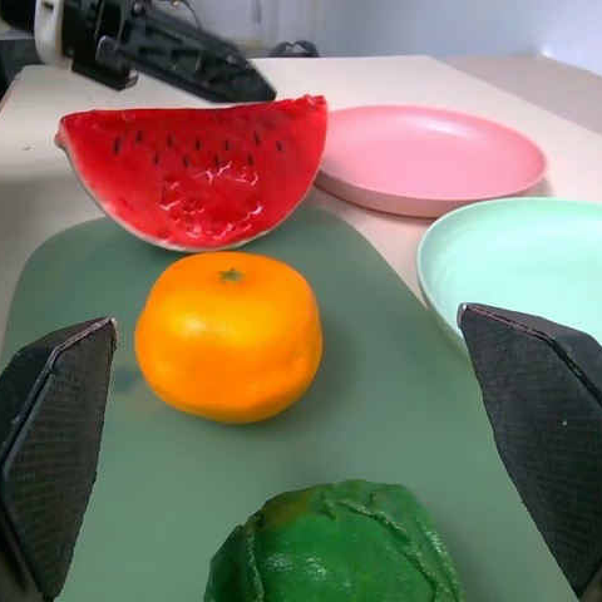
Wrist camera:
Check this for me: is the orange at x=227, y=335 narrower than 0.09 m? Format: JSON
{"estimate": true}
Seen from the camera, does the orange at x=227, y=335 have to move closer or farther to get over to the bumpy dark-green vegetable at x=350, y=539? Format: JSON
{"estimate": "closer"}
Up or down in the image: which way must the orange at x=227, y=335 move to reach the bumpy dark-green vegetable at x=350, y=539? Format: JSON
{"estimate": "down"}
Measured against the orange at x=227, y=335, does the bumpy dark-green vegetable at x=350, y=539 sit left or right in the frame? Format: JSON
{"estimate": "right"}
